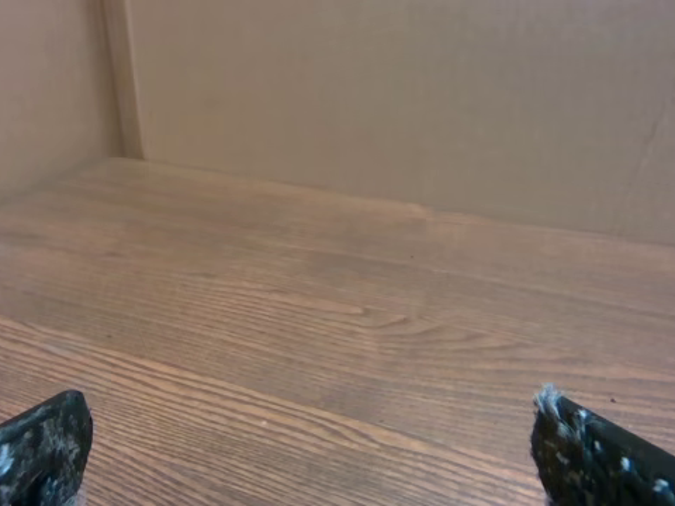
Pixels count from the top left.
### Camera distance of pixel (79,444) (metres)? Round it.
About 0.09 metres from the camera.

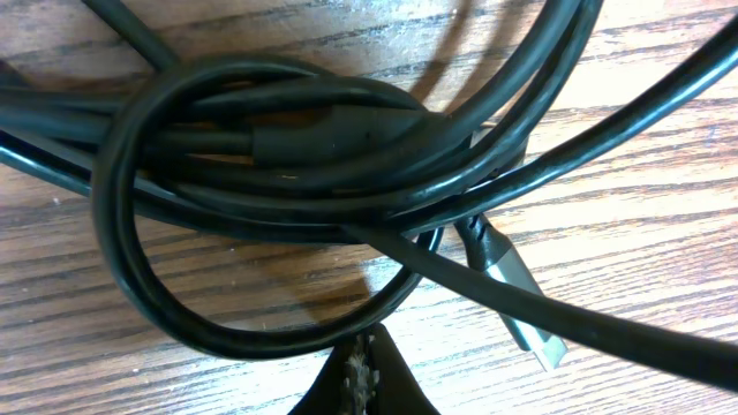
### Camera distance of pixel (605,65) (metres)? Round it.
About 0.08 metres from the camera.

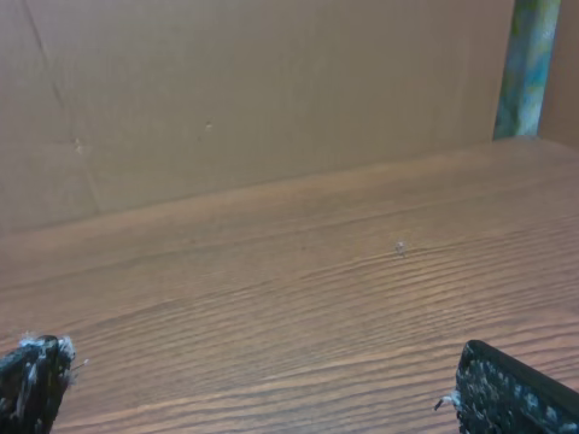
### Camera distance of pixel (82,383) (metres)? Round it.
About 0.31 metres from the camera.

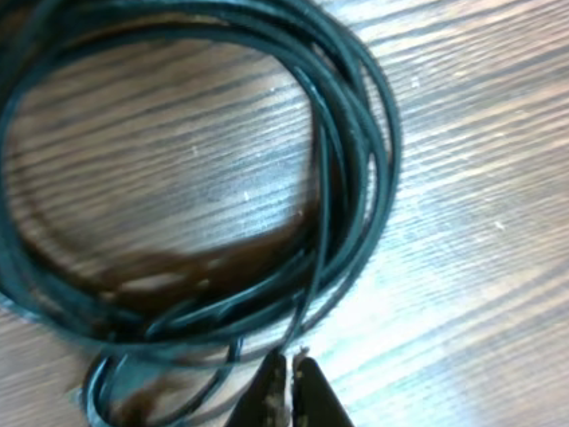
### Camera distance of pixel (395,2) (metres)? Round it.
About 0.12 metres from the camera.

